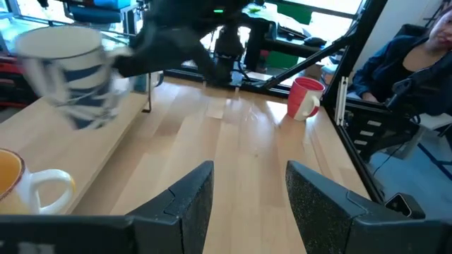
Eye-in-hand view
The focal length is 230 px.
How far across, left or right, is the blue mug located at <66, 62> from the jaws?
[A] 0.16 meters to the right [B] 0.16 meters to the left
[B] 0.16 meters to the left

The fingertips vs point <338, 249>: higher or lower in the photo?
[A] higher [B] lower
[A] higher

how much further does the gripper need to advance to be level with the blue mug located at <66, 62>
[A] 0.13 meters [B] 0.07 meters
[A] 0.13 meters

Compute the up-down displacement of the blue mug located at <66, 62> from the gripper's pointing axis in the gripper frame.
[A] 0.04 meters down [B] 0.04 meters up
[B] 0.04 meters up

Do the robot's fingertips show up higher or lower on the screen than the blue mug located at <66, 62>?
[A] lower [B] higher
[A] lower

